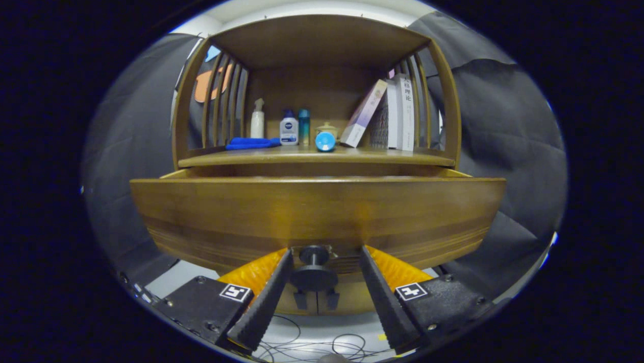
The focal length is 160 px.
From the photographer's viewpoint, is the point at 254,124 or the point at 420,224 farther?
the point at 254,124

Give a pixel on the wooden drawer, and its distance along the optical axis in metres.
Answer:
(317, 211), 0.130 metres

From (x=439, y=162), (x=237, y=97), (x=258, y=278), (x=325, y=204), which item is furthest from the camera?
(x=237, y=97)

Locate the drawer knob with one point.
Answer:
[314, 267]

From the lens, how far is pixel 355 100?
52.4 centimetres

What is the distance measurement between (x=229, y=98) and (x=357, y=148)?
0.45 metres

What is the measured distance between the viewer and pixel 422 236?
144 mm

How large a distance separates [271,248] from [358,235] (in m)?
0.09

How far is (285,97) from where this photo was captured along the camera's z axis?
51.5 cm

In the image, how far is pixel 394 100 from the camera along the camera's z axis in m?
0.38

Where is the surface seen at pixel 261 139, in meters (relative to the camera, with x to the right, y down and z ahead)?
(-0.171, -0.135, 0.423)

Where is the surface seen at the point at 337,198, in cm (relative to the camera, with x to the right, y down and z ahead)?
(1.2, 1.5, 12.6)

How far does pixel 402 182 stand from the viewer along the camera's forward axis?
0.406 feet

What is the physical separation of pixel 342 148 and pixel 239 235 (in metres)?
0.32

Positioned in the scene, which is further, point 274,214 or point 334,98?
point 334,98

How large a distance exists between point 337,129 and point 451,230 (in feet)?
1.45

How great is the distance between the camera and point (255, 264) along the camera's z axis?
10.3 cm

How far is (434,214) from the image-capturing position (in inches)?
5.35

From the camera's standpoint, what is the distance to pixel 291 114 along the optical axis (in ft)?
1.64
